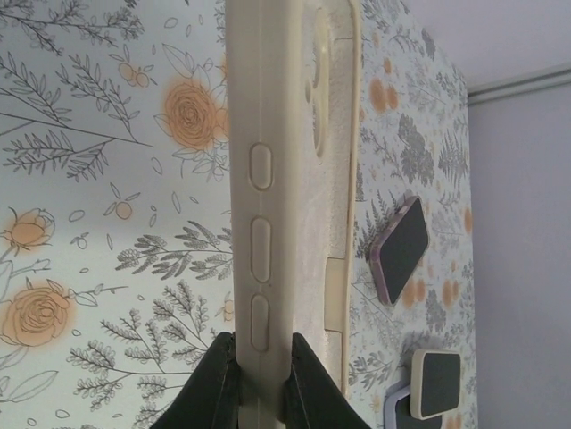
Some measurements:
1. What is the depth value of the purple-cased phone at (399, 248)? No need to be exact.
approximately 18 inches
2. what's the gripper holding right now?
a cream phone case
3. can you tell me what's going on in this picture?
a black gripper is holding a cream phone case on its side above a white floral-patterned surface, with a few dark-faced rectangular items lying off to the right.
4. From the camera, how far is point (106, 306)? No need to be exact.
approximately 8 inches
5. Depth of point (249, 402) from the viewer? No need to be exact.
approximately 3 inches
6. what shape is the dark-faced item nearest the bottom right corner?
rectangular with rounded corners
